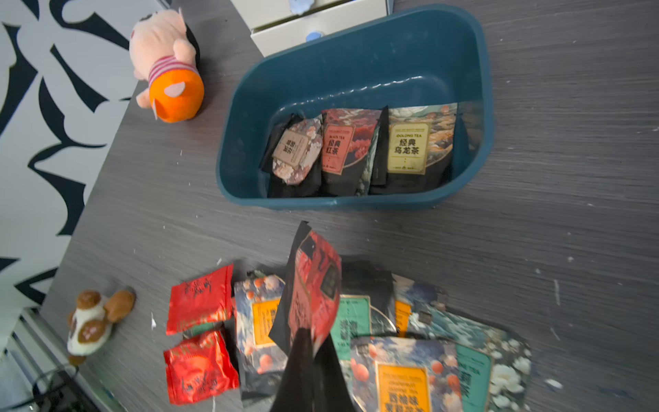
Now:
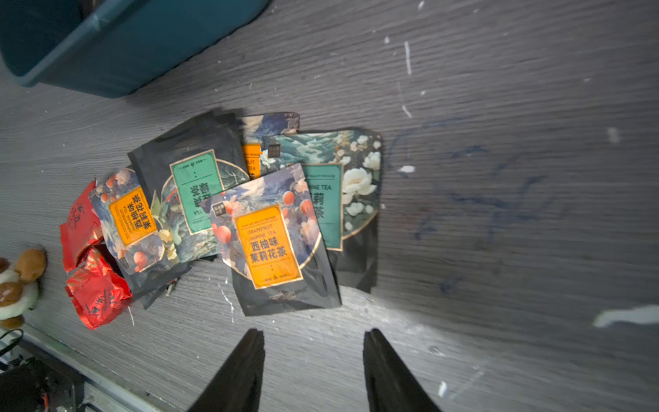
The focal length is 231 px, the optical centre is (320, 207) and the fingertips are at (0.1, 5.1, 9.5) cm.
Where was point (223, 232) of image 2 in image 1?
[360, 370]
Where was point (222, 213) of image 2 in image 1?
[365, 353]
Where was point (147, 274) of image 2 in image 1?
[264, 378]
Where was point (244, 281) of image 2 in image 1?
out of view
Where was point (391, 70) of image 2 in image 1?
[540, 295]
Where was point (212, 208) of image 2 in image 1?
[356, 345]
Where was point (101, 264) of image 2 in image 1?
[218, 348]
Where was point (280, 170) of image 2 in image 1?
[432, 340]
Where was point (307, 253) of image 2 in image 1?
out of view
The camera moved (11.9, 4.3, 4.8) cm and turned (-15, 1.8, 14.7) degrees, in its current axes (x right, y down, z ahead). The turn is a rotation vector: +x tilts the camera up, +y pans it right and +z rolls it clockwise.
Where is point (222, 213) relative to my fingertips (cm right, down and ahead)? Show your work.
Match in image 1: (365, 353)
Lens distortion: small
With the camera's turn undone = (365, 353) rotated by (15, -1.8, -14.7) degrees = (377, 266)
Disparity in x = 377 - 222 = 155 px
Pixels from centre = 377 - 320 = 57 px
Depth = (focal length · move right - pixels from centre · move ahead) / disparity = (231 · 11.9 - 57 · 4.8) / 155 = (2748.9 - 273.6) / 155 = 2475.3 / 155 = 16.0 cm
Right of the camera = (x - centre x) · depth / focal length = (222 - 320) · 16.0 / 231 = -6.8 cm
Down from the camera = (y - centre y) · depth / focal length = (213 - 207) · 16.0 / 231 = 0.4 cm
Offset = (right, down, depth) - fingertips = (-6.8, 0.4, 16.0) - (0.1, 5.1, 9.5) = (-6.9, -4.7, 6.5) cm
Would the fingertips close on that exact spot? no
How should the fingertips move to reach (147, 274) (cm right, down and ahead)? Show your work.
Match in image 1: (264, 378)
Lens distortion: small
With the camera's turn undone = (264, 378) rotated by (15, -1.8, -14.7) degrees = (297, 307)
Disparity in x = 297 - 147 = 150 px
Pixels from centre = 297 - 320 = -23 px
Depth = (focal length · move right - pixels from centre · move ahead) / disparity = (231 · 11.9 - (-23) · 4.8) / 150 = (2748.9 - (-110.4)) / 150 = 2859.3 / 150 = 19.1 cm
Right of the camera ≈ -14.3 cm
Down from the camera ≈ 5.2 cm
Offset = (right, down, depth) - fingertips = (-14.3, 5.2, 19.1) - (0.1, 5.1, 9.5) = (-14.4, 0.1, 9.6) cm
Would the fingertips close on that exact spot? no
